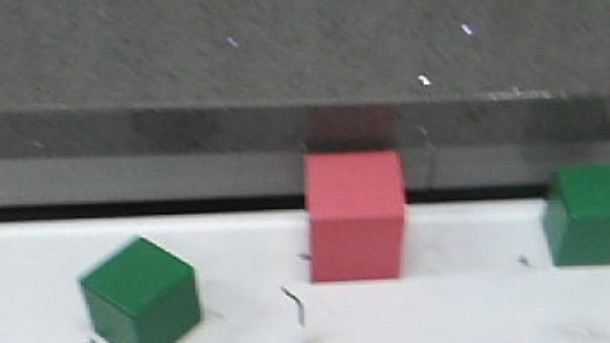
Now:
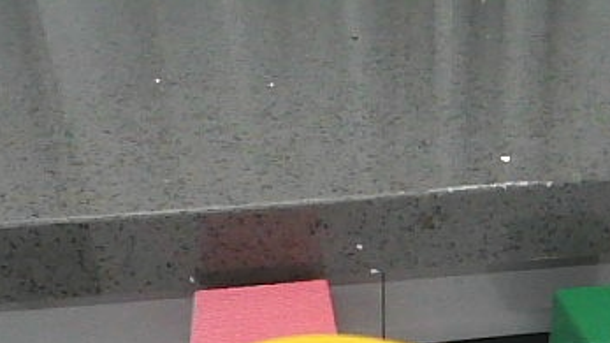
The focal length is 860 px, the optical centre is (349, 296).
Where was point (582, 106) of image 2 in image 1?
[602, 1]
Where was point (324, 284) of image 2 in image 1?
[395, 155]
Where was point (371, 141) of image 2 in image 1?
[435, 33]
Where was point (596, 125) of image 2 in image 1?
[608, 27]
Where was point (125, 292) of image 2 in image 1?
[257, 150]
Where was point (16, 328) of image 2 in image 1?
[181, 167]
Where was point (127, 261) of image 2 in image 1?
[261, 131]
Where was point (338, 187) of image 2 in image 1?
[410, 85]
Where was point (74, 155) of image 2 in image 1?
[212, 30]
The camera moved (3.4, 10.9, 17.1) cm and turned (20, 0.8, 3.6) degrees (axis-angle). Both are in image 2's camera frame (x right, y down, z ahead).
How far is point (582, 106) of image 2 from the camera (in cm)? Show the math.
In image 1: (602, 1)
Lens distortion: small
With the camera's turn undone = (602, 1) rotated by (-20, -0.8, -3.6) degrees = (566, 299)
Parallax in y = 299 - 106 = 193 px
Pixels from centre = 299 - 296 = 3 px
Depth = (focal length · move down - pixels from centre · move ahead) / parallax = (860 · 10.9 - 3 · 17.1) / 193 = (9374 - 51.3) / 193 = 9322.7 / 193 = 48.3 cm
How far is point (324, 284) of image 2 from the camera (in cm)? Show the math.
In image 1: (395, 155)
Lens distortion: small
With the camera's turn undone = (395, 155) rotated by (-20, -0.8, -3.6) degrees = (384, 456)
Parallax in y = 456 - 284 = 172 px
Pixels from centre = 456 - 296 = 160 px
Depth = (focal length · move down - pixels from centre · move ahead) / parallax = (860 · 10.9 - 160 · 17.1) / 172 = (9374 - 2736) / 172 = 6638 / 172 = 38.6 cm
